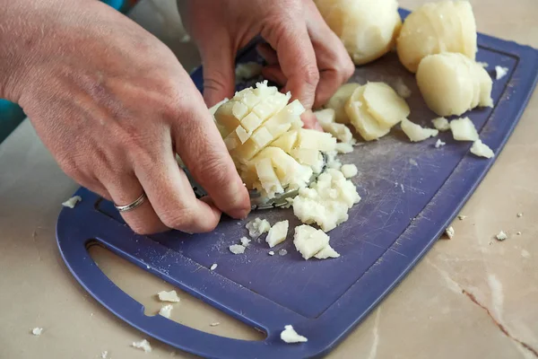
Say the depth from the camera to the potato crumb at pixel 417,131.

67.3 cm

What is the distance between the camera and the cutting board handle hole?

60.5 cm

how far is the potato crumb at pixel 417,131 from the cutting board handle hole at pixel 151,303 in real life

21.4 cm

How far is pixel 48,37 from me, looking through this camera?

56.4 cm

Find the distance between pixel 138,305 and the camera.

59.7 cm

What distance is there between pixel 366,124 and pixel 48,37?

22.6 cm

